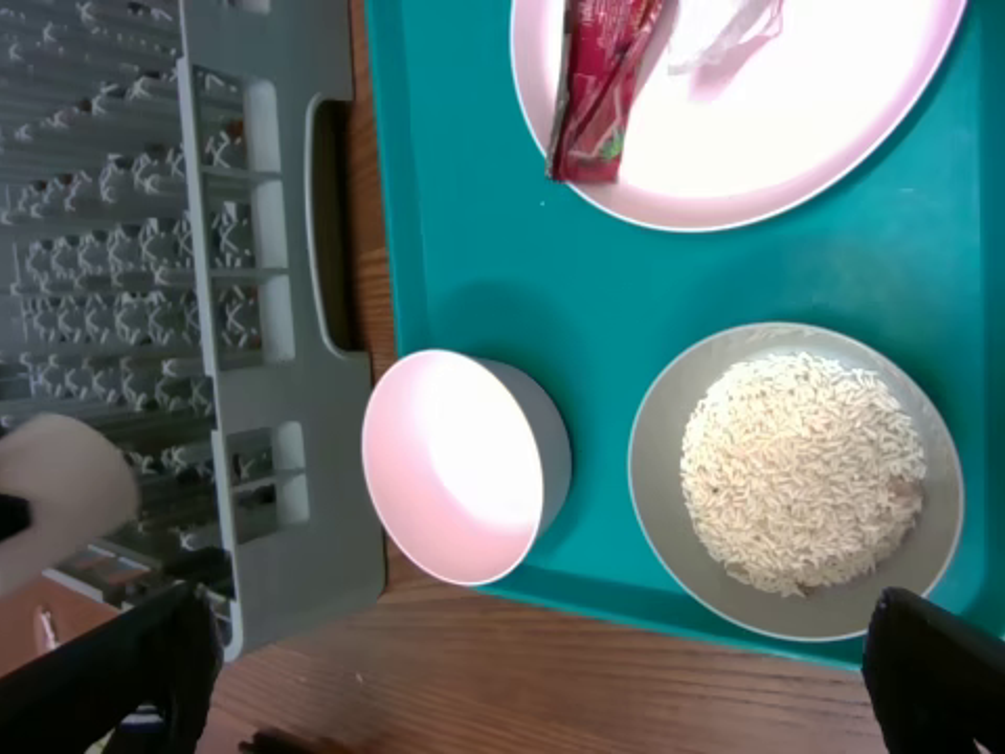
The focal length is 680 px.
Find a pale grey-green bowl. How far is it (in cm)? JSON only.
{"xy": [825, 616], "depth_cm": 26.3}
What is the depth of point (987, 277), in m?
0.24
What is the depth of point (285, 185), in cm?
38.3
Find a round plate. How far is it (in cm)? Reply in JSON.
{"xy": [750, 128], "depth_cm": 27.8}
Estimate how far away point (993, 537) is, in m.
0.25
